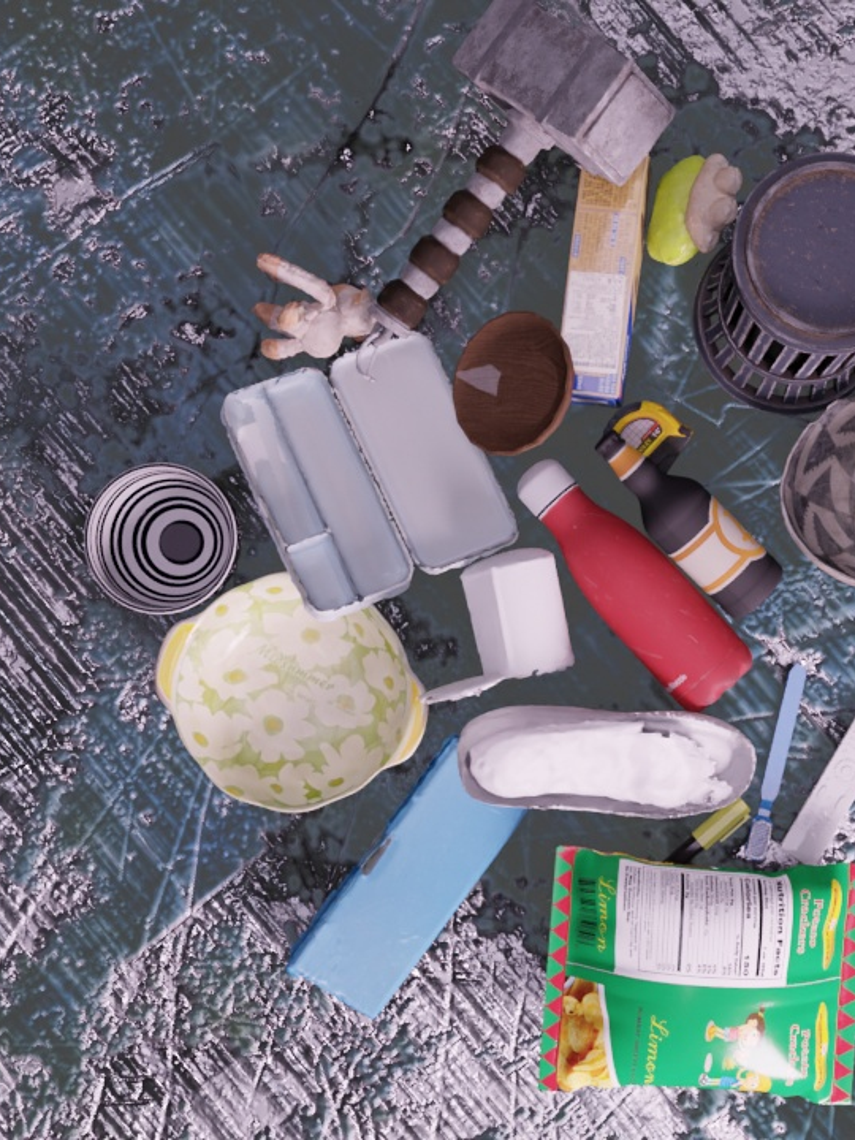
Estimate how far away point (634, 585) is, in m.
1.14
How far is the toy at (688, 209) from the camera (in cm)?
117.6
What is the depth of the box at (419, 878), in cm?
119.0
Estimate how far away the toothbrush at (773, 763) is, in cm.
120.6
